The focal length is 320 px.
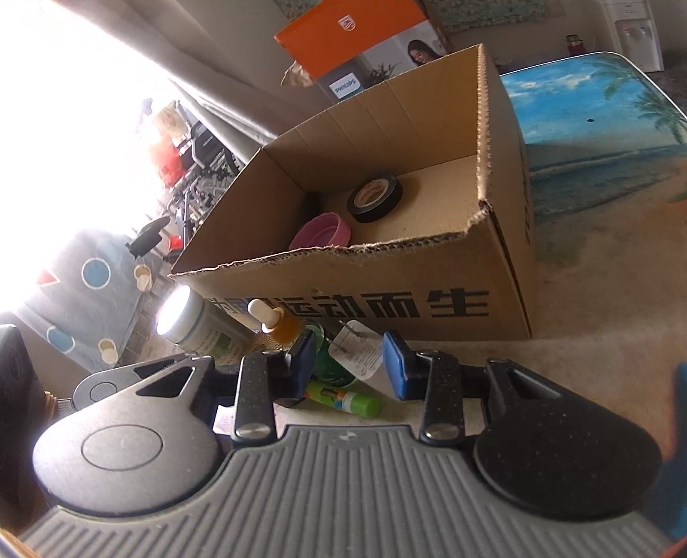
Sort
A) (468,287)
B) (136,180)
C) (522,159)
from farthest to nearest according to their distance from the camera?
(136,180), (522,159), (468,287)

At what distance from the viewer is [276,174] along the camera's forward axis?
0.43m

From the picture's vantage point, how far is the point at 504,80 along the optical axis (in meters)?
0.39

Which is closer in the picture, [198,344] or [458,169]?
[198,344]

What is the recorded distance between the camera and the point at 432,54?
839 millimetres

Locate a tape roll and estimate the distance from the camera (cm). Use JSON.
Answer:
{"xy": [376, 198], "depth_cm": 37.1}

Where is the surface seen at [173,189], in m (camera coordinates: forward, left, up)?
(1.835, 1.127, 0.465)

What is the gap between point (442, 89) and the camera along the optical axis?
27.4 cm

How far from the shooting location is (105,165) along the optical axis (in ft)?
6.00

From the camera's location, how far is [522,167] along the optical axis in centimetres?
21.6

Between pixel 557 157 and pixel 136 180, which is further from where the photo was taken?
pixel 136 180

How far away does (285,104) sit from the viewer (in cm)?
133.6

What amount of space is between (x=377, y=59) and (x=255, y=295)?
956 millimetres

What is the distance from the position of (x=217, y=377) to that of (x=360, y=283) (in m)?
0.10

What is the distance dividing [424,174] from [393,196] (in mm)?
49

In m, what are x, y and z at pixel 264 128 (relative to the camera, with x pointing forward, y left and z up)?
(1.293, 0.364, 0.583)

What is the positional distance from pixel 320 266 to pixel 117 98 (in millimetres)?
2621

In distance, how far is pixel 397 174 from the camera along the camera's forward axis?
386mm

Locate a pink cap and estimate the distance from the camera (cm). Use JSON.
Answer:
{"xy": [320, 232], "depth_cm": 38.3}
